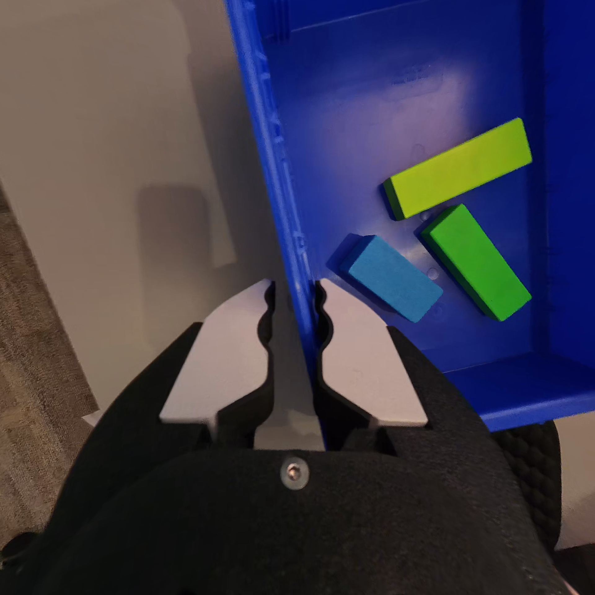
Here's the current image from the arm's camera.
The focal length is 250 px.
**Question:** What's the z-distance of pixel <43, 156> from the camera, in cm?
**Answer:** That's 17.0 cm.

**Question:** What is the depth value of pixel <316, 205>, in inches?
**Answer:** Somewhere near 7.2 in.

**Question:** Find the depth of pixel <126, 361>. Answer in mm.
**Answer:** That's 201 mm.

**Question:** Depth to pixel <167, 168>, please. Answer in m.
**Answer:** 0.174 m or so.

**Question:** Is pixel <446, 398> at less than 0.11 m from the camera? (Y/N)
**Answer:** Y

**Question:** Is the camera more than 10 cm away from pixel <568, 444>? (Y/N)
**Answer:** Y

